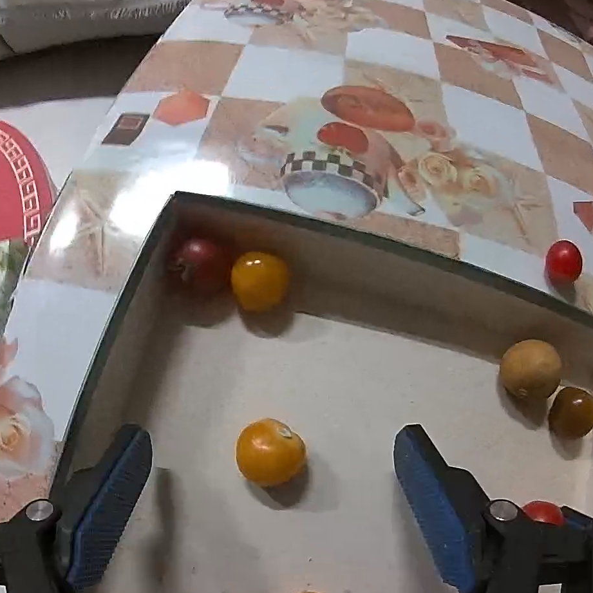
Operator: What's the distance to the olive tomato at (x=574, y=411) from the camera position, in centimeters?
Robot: 12.4 cm.
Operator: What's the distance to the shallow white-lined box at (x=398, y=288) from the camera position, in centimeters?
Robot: 14.4 cm.
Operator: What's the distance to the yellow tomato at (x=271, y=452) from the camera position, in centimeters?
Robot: 11.5 cm.
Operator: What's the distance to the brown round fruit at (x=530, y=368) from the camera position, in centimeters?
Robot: 12.5 cm.
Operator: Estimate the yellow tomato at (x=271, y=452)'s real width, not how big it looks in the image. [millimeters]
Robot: 21 mm.
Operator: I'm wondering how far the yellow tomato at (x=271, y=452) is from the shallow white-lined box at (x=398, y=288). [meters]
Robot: 0.076 m.
